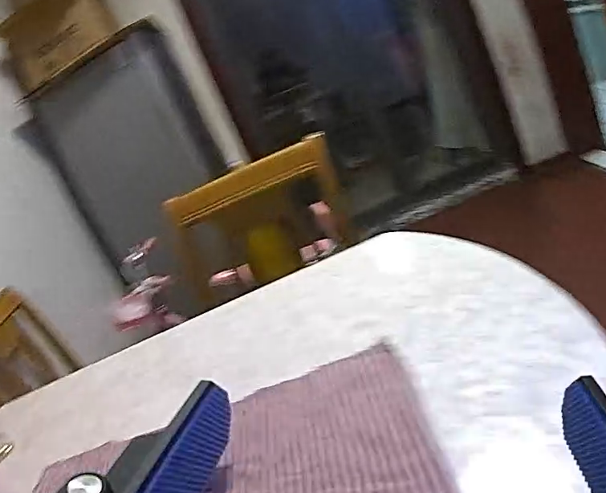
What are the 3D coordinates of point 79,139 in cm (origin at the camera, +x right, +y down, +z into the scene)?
(-98.5, -45.2, 194.0)

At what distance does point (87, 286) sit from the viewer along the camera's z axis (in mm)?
1965

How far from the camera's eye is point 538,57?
2512 millimetres

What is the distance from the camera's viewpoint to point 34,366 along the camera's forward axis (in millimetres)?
1353

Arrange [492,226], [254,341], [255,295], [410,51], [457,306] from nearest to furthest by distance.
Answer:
[457,306] < [254,341] < [255,295] < [492,226] < [410,51]

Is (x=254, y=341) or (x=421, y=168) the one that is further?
(x=421, y=168)

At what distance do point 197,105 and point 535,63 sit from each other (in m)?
1.944

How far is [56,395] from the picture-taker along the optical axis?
92.2 centimetres

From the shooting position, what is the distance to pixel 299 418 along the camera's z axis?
0.524m

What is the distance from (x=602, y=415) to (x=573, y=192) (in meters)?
2.646

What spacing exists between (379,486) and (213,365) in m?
0.402

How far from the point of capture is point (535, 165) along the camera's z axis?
2.757 meters

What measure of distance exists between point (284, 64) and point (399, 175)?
98.6 cm

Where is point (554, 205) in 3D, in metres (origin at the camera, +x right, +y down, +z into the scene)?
(1.276, -0.214, 2.281)

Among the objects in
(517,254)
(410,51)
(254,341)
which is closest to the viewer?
(254,341)

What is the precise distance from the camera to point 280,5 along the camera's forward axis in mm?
2575

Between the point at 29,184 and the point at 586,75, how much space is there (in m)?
3.009

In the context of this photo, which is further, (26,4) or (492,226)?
(492,226)

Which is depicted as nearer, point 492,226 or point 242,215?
point 242,215

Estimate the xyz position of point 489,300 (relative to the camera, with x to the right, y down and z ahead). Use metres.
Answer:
(0.221, 0.065, 0.555)

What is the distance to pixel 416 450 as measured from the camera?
405 mm

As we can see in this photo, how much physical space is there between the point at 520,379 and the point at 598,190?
2.261 meters

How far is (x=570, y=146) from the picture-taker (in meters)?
2.676
